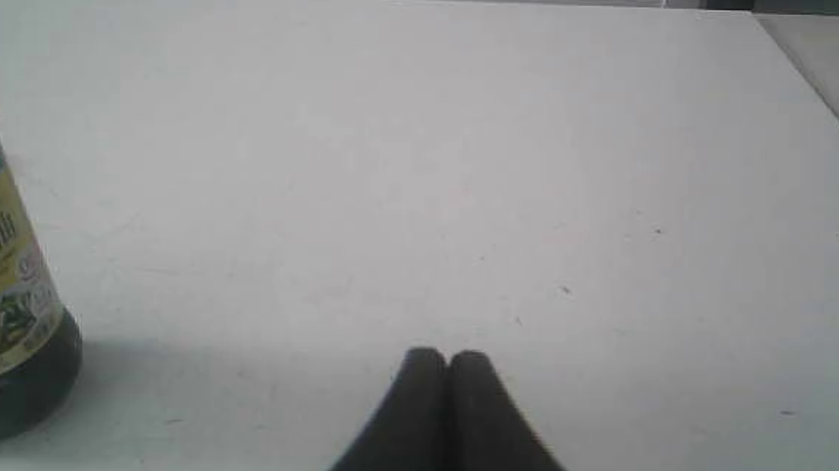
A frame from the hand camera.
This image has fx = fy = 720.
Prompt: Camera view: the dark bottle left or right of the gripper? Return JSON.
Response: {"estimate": "left"}

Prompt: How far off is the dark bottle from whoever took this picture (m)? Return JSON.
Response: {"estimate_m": 0.278}

